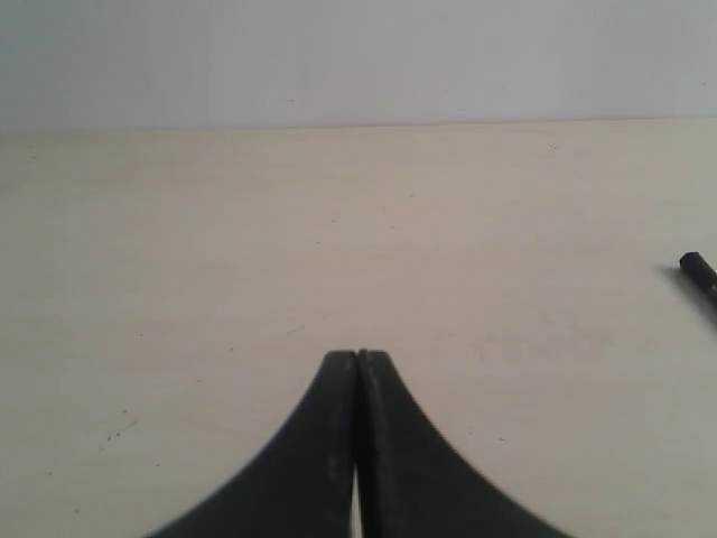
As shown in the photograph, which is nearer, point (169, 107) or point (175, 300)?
point (175, 300)

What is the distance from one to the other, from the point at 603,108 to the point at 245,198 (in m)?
0.463

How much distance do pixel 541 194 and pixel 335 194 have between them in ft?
0.653

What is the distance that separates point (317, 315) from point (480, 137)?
0.355 m

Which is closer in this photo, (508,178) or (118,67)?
(508,178)

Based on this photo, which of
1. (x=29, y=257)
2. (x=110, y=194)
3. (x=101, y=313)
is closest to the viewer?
(x=101, y=313)

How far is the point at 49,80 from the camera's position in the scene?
62.5 centimetres

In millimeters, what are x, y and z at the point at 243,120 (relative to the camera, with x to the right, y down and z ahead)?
(-136, -149, 665)

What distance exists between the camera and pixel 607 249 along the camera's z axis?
17.99 inches

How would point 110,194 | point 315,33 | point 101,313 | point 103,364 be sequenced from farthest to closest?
point 315,33
point 110,194
point 101,313
point 103,364

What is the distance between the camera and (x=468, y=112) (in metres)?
0.681

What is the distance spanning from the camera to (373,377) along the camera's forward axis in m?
0.102

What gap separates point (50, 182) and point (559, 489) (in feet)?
1.730

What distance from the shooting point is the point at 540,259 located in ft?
1.467

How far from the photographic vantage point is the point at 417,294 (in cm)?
41.1

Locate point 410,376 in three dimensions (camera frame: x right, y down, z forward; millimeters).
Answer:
(34, 83, 346)

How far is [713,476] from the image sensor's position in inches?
11.38

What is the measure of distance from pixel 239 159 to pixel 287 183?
0.080 m

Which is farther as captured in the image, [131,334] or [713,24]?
[713,24]

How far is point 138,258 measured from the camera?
0.449m

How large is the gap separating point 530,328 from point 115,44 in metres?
0.521

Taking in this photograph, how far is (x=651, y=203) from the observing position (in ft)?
1.701

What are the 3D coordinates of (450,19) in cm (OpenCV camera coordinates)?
(10.5, -24.9, 61.5)
